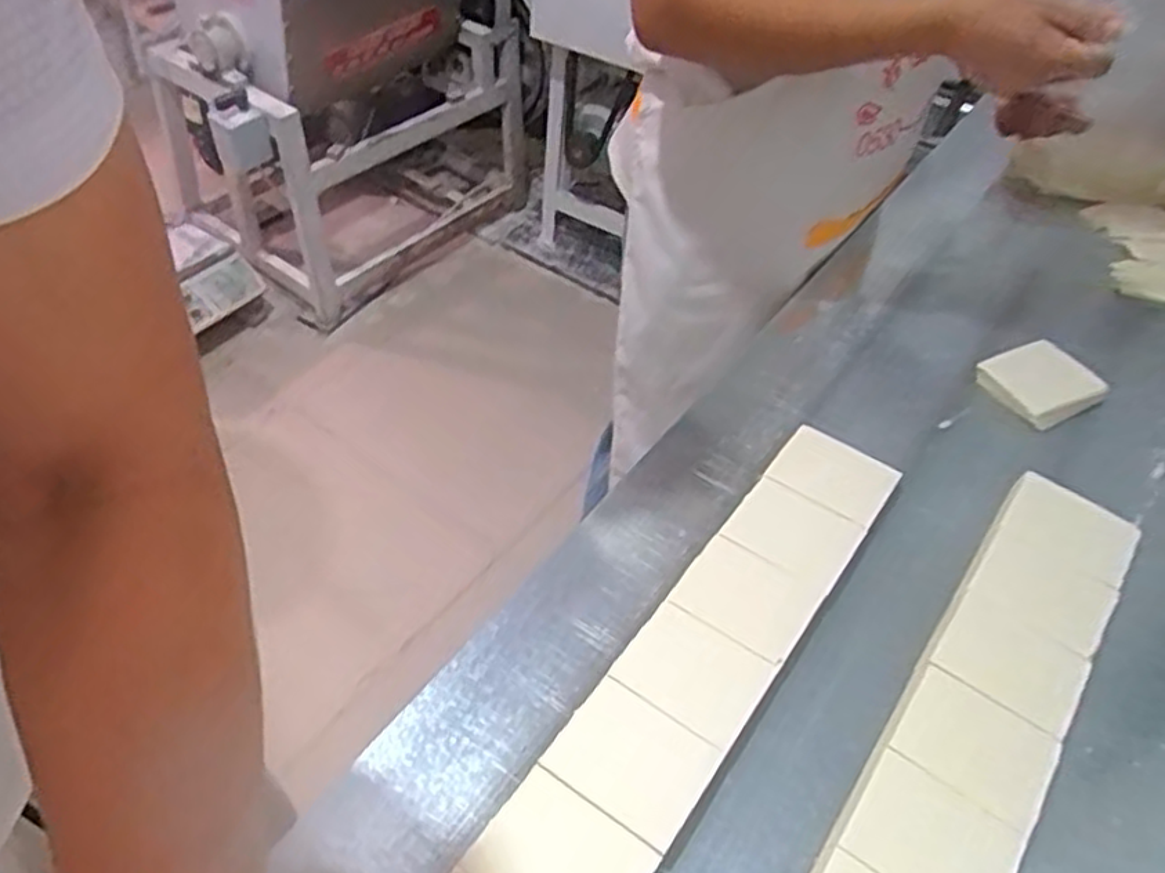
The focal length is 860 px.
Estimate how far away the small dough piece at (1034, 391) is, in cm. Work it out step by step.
Endpoints: (975, 368), (1108, 391)
Actual span ≈ 12.7 cm
Apparent span = sqrt((1108 - 975)^2 + (391 - 368)^2) = 135 px
Depth = focal length * actual span / apparent span = 860 * 12.7 / 135 = 80.9 cm
